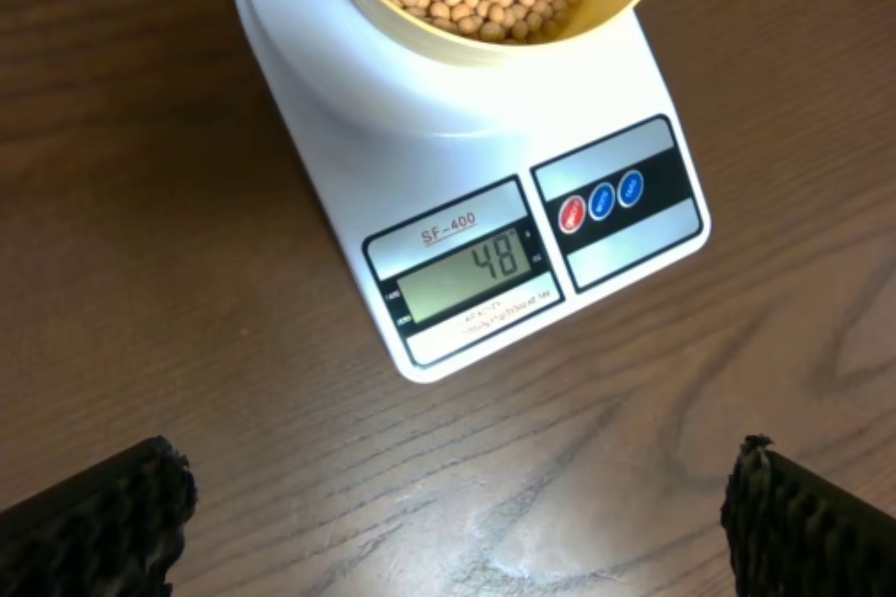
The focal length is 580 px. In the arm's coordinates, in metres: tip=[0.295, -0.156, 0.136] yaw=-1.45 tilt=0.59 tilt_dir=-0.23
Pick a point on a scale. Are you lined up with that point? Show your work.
Scale: at (505, 178)
Spot straight below the gripper: (383, 391)
Offset right in the picture ≈ 0.042 m
Offset up in the picture ≈ 0.084 m
Picture right, in the arm's axes = (cos(yaw), sin(yaw)) = (cos(-1.45), sin(-1.45)) = (0.121, -0.993)
Picture up, in the arm's axes = (-sin(yaw), cos(yaw)) = (0.993, 0.121)
Move = offset right × picture right + offset up × picture up = 0.042 × (0.121, -0.993) + 0.084 × (0.993, 0.121) = (0.088, -0.032) m
New position = tip + move = (0.295, -0.156) + (0.088, -0.032) = (0.383, -0.188) m
Distance to move = √(0.088² + (-0.032)²) = 0.094 m
Lined up (within 0.02 m)? 0.094 ≥ 0.02, so no
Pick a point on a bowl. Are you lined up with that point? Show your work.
Bowl: at (608, 0)
Spot straight below the gripper: (383, 391)
Offset right in the picture ≈ 0.060 m
Offset up in the picture ≈ 0.131 m
Picture right, in the arm's axes = (cos(yaw), sin(yaw)) = (cos(-1.45), sin(-1.45)) = (0.121, -0.993)
Picture up, in the arm's axes = (-sin(yaw), cos(yaw)) = (0.993, 0.121)
Move = offset right × picture right + offset up × picture up = 0.060 × (0.121, -0.993) + 0.131 × (0.993, 0.121) = (0.137, -0.044) m
New position = tip + move = (0.295, -0.156) + (0.137, -0.044) = (0.432, -0.200) m
Distance to move = √(0.137² + (-0.044)²) = 0.144 m
Lined up (within 0.02 m)? 0.144 ≥ 0.02, so no
